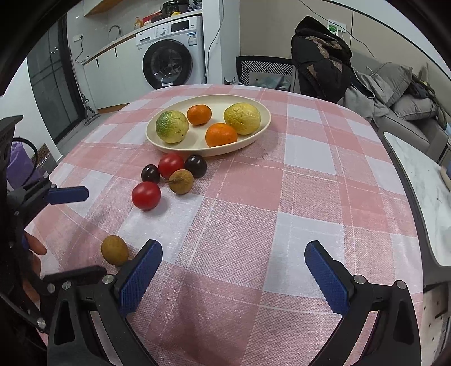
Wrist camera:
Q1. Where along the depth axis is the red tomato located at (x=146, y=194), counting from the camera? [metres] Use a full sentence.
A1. The distance between the lens and the red tomato located at (x=146, y=194) is 0.151 metres.

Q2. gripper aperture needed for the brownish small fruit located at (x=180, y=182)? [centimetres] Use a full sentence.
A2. The real-world width of the brownish small fruit located at (x=180, y=182) is close to 2.6 centimetres.

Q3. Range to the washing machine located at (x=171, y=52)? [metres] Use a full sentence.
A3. Along the camera's viewing axis, the washing machine located at (x=171, y=52) is 1.041 metres out.

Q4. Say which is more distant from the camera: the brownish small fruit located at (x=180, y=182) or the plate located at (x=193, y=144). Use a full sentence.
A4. Between the brownish small fruit located at (x=180, y=182) and the plate located at (x=193, y=144), the one lying at greater depth is the plate.

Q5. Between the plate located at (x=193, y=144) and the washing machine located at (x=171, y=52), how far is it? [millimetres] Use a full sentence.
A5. A string stretched from the washing machine located at (x=171, y=52) to the plate located at (x=193, y=144) would measure 1492 millimetres.

